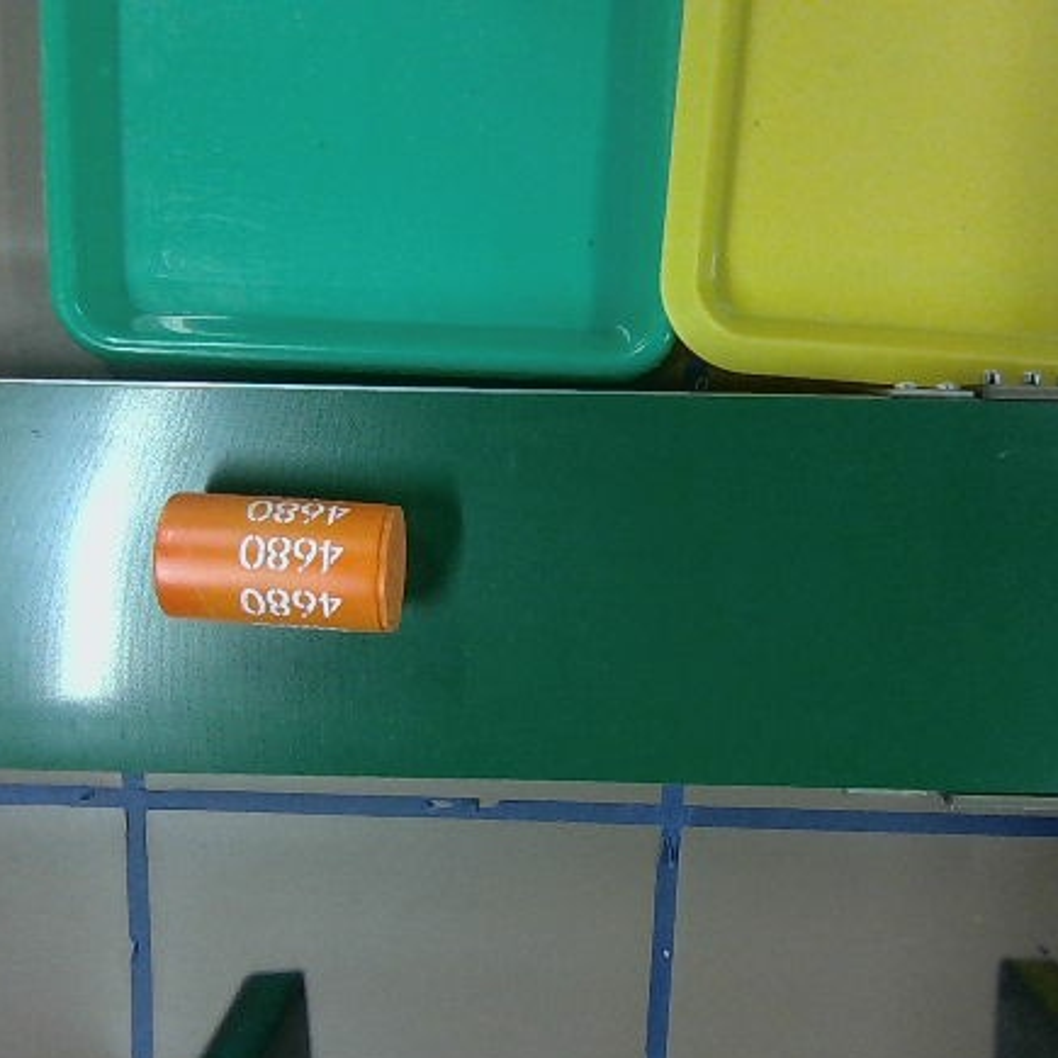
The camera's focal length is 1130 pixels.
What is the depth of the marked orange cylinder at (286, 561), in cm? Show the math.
Actual size ≈ 8.6 cm
Edges: (154, 552), (404, 570)
Apparent size = sqrt((404 - 154)^2 + (570 - 552)^2) = 251 px
Depth = focal length * actual size / apparent size = 1130 * 8.6 / 251 = 38.7 cm
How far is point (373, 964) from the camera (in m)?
0.527
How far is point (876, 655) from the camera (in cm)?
42.5
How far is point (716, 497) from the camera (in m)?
0.416
